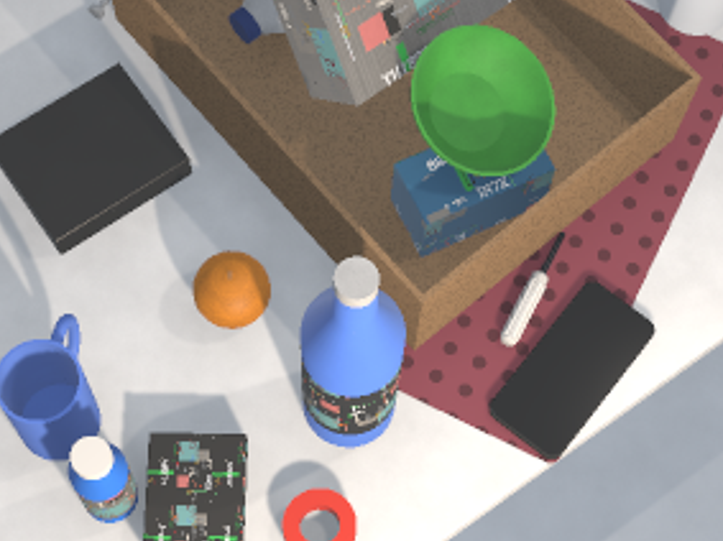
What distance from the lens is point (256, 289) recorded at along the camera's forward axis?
1.406m

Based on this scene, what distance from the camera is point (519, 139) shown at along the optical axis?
1.419 m

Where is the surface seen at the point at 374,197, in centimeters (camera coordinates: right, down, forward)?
(1.1, -6.2, 148.8)

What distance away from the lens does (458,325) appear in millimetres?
1453

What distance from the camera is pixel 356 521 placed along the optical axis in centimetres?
137.5

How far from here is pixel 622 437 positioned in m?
2.167

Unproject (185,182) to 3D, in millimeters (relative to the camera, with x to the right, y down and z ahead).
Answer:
(-150, -75, 1492)

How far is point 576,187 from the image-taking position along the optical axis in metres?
1.394

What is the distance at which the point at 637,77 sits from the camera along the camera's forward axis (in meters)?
1.484

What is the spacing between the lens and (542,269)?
146.1 centimetres

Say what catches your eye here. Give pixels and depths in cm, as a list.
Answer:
- mug [44, 391]: 142.1 cm
- box [195, 493]: 137.2 cm

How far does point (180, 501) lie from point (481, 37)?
443 millimetres
